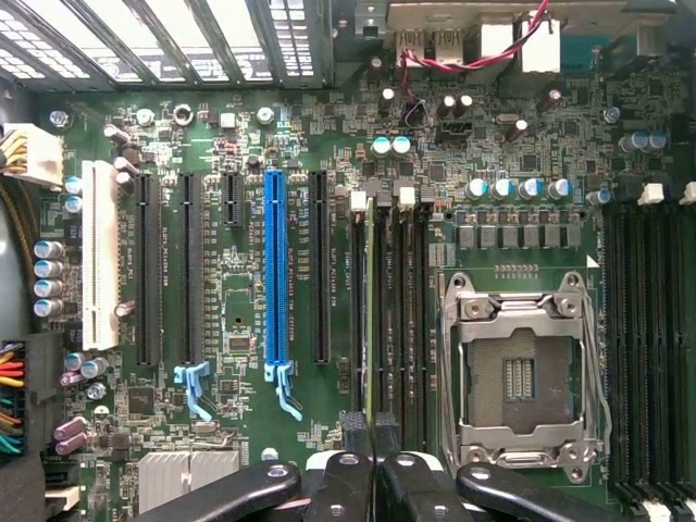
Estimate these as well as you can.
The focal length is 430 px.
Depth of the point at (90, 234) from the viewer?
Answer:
~0.194 metres.
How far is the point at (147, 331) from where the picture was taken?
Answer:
~0.200 metres.
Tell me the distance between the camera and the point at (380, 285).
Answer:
~0.208 metres.
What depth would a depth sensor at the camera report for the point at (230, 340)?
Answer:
~0.208 metres.
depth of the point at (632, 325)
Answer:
~0.207 metres.
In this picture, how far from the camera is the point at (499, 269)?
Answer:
~0.211 metres.
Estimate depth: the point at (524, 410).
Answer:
~0.207 metres.
